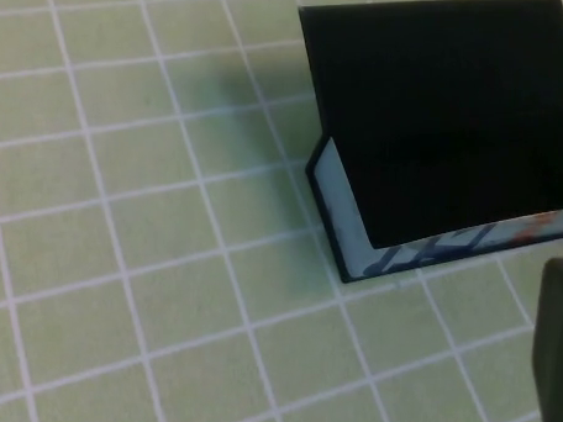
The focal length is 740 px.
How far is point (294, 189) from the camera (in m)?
0.386
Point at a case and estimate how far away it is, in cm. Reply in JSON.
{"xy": [458, 115], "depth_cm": 38.0}
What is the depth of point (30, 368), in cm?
31.1
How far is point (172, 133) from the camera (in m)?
0.386
